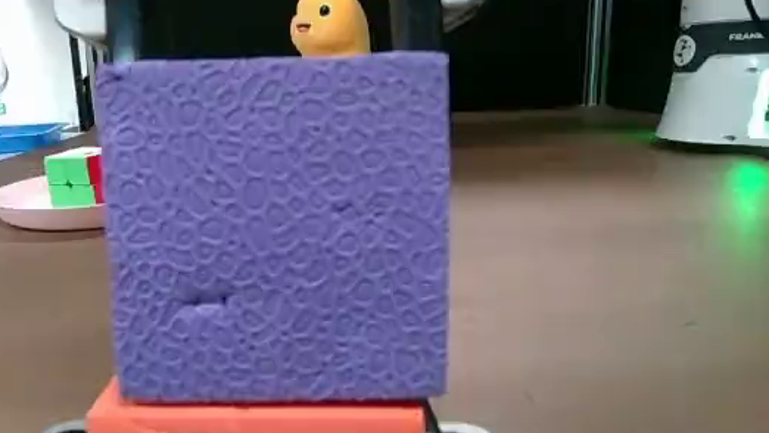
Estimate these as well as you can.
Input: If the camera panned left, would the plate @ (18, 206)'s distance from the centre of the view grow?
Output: no
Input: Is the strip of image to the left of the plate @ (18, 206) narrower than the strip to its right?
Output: yes
